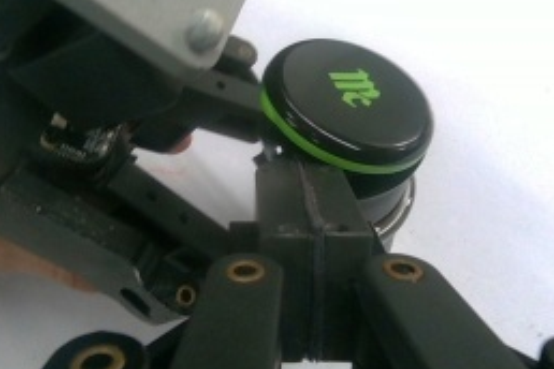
[request] Grasp planning: width of the black lid? Give it in cm.
[reply] 5.1 centimeters or so.
